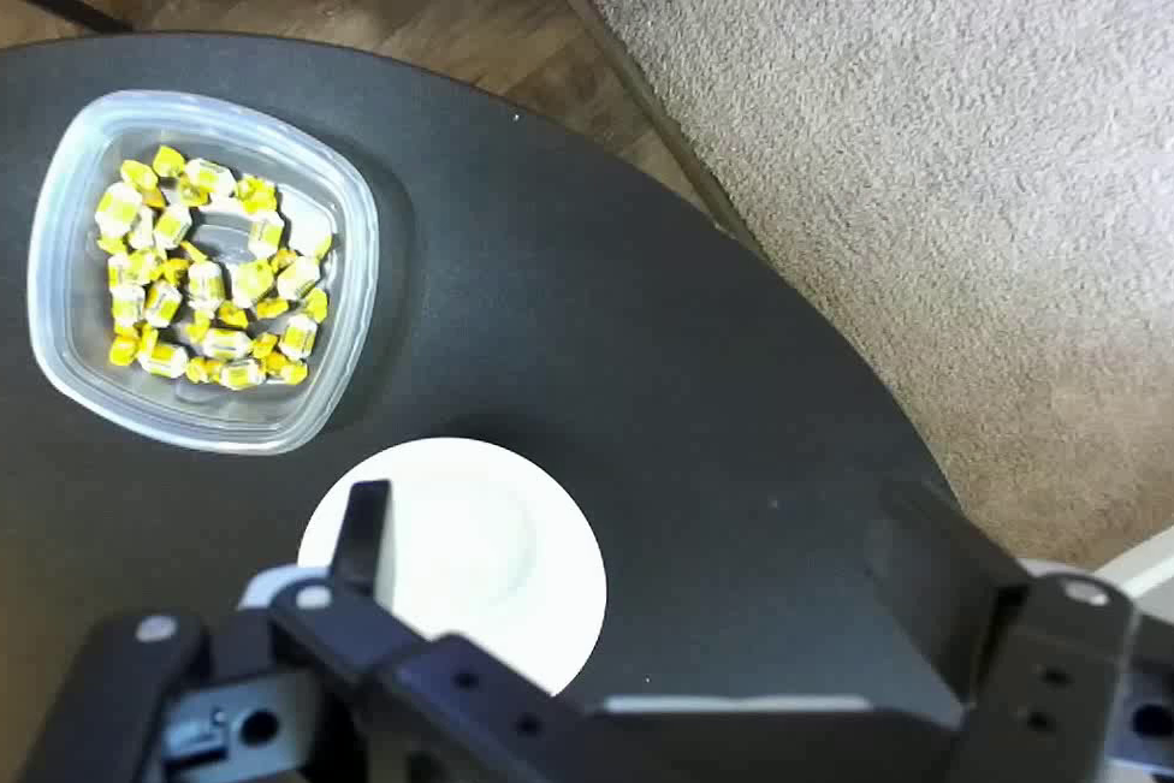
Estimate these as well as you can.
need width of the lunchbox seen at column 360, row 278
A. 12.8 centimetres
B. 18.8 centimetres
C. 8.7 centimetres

B.

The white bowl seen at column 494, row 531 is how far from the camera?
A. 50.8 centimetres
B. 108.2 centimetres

A.

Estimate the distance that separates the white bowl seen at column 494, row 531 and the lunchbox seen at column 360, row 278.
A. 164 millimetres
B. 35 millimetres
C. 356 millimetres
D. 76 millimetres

A.

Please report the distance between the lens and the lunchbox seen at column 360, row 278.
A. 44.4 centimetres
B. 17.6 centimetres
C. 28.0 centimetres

A.

